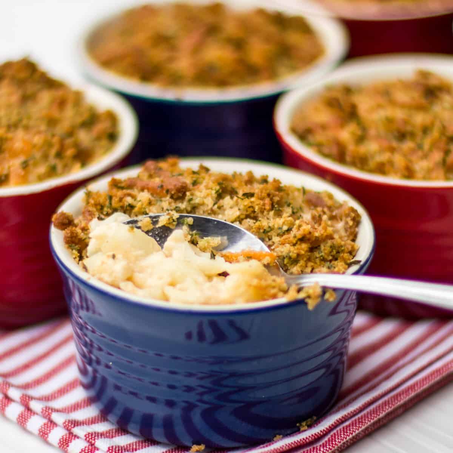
Q: Range to the toasted breadcrumb crust at 239,204?
Options: 16.8 cm | 4.9 cm | 31.1 cm | 9.1 cm
A: 31.1 cm
Q: Which has the larger distance to the camera, the blue ramekin at 208,347 or pixel 422,170?
Options: pixel 422,170 | the blue ramekin at 208,347
A: pixel 422,170
Q: Check which of pixel 218,298 and pixel 378,383 is farther from the camera.
Options: pixel 218,298 | pixel 378,383
A: pixel 378,383
Q: Measure the toasted breadcrumb crust at 239,204 to the blue ramekin at 208,347, straight line.
Options: 2.8 cm | 5.2 cm
A: 5.2 cm
